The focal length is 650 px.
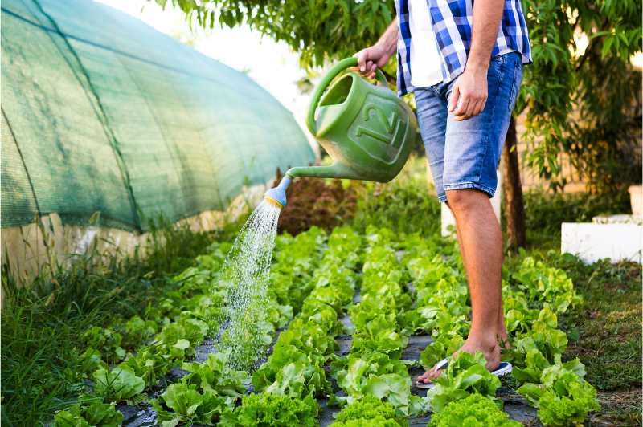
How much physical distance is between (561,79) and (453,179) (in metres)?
2.19

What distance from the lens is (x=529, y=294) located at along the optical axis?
3076 mm

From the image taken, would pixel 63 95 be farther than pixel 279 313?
Yes

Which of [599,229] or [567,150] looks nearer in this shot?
[599,229]

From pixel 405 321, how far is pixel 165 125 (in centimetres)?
301

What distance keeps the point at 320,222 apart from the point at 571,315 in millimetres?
3270

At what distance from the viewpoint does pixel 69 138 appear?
3.48m

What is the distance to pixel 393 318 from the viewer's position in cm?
247

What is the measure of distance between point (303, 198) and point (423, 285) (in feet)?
9.34

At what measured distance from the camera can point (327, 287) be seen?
9.80 ft

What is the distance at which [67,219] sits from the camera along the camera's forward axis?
328 cm

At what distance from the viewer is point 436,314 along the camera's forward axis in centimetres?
261

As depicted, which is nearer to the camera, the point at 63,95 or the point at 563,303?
the point at 563,303

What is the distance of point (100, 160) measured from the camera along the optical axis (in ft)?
12.4

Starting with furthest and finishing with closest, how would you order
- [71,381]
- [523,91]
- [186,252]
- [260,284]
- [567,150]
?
[567,150]
[186,252]
[523,91]
[260,284]
[71,381]

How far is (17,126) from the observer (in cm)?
300

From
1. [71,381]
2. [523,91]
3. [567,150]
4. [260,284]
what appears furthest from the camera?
[567,150]

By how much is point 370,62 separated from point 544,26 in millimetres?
1312

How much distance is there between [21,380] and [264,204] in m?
0.88

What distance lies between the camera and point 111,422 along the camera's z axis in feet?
5.65

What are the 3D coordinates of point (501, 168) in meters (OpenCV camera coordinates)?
(1.27, -0.32, 4.54)

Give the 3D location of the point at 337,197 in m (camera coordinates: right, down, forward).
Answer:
(0.16, -0.15, 6.33)

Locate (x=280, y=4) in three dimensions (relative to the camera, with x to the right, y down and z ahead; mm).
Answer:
(-235, -1189, 3674)
